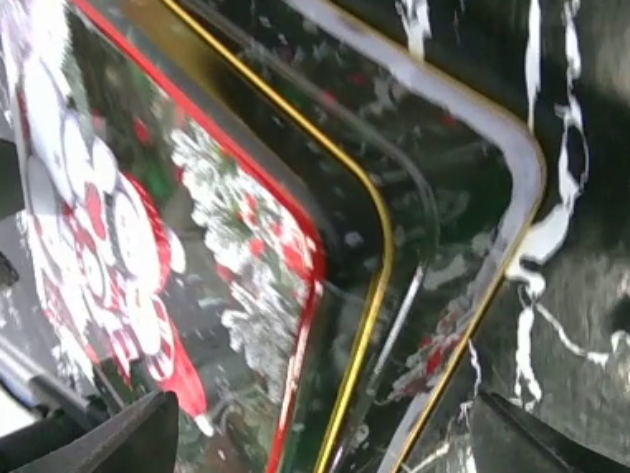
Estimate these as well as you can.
The side-to-side move that centers the gripper on the snowman tin seen at (278, 214) is 0.8 cm to the left.
The gripper's remaining advance to be level with the snowman tin seen at (278, 214) is 1.1 cm.
